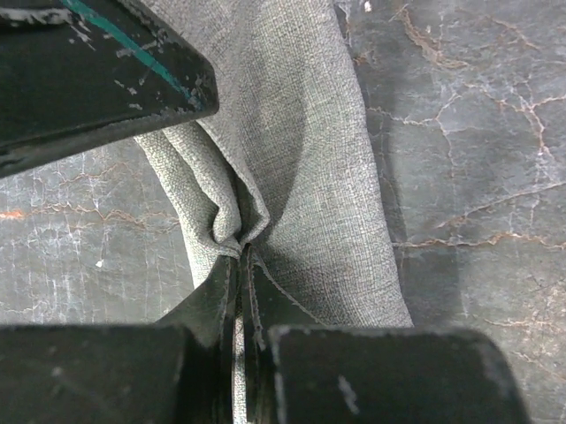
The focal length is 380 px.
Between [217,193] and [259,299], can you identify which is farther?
[217,193]

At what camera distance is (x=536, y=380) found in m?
0.124

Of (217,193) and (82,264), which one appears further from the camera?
(82,264)

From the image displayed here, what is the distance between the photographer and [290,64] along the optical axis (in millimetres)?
137

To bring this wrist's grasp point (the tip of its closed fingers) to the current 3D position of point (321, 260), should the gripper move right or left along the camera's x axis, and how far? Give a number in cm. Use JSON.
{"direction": "right", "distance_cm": 3.0}

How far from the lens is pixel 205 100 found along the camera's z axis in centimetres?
9.3

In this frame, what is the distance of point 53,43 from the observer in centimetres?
6.6

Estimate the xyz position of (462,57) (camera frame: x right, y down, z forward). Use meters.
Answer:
(0.057, -0.050, 0.129)

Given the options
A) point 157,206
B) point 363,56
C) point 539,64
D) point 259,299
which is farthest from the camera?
point 157,206

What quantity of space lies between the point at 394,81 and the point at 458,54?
0.067ft

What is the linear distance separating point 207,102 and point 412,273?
0.299ft

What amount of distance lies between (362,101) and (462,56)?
33mm

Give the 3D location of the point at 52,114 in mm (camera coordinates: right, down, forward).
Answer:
(-42, -18, 66)

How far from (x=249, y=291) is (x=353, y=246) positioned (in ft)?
0.155

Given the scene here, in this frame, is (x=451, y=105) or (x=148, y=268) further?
(x=148, y=268)

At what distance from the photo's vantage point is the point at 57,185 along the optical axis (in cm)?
21.9

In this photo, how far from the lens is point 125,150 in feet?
0.635

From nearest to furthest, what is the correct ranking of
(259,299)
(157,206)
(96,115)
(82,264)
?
1. (96,115)
2. (259,299)
3. (157,206)
4. (82,264)

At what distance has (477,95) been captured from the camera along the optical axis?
0.418ft

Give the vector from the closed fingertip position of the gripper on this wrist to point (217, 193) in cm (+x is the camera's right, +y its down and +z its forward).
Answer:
(-0.6, -2.4, -1.7)

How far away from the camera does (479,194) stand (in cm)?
12.8

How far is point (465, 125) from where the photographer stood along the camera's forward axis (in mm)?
129

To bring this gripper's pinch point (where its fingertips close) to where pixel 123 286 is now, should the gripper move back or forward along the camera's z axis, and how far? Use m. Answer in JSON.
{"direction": "forward", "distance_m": 0.048}

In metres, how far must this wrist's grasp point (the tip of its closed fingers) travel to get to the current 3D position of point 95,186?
0.108

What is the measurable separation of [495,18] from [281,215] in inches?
3.63

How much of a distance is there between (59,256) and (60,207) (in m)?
0.030

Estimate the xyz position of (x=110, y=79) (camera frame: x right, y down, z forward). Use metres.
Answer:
(-0.035, -0.027, 0.074)
